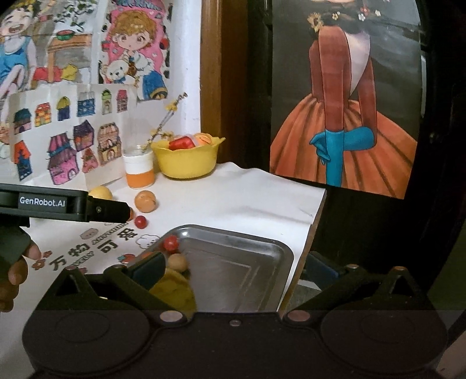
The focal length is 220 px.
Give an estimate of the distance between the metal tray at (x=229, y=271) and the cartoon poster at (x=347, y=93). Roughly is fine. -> 731 millimeters
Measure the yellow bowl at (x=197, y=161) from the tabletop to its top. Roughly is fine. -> 99 millimeters
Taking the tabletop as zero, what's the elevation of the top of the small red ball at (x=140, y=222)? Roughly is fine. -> 18 millimeters
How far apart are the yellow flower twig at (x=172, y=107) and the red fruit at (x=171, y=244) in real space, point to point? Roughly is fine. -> 371 millimeters
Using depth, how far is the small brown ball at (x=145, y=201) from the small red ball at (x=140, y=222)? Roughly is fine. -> 58 millimeters
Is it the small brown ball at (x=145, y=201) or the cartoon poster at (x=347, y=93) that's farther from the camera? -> The cartoon poster
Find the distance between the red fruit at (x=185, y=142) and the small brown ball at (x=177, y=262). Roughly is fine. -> 366 millimeters
